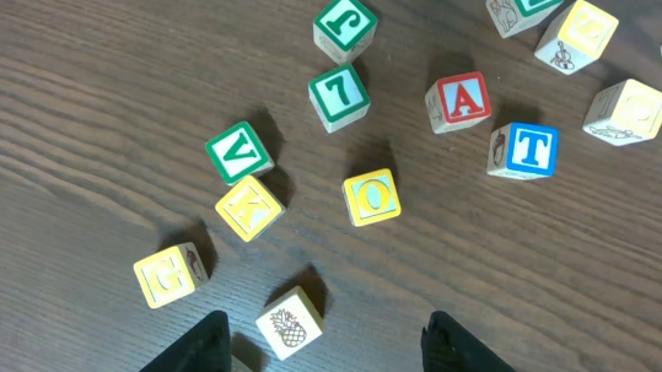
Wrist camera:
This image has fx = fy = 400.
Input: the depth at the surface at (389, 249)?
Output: Depth: 27.1 cm.
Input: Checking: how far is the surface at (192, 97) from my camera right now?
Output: The surface at (192, 97) sits about 27.6 cm away.
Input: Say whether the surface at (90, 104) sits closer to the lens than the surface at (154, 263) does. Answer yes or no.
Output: no
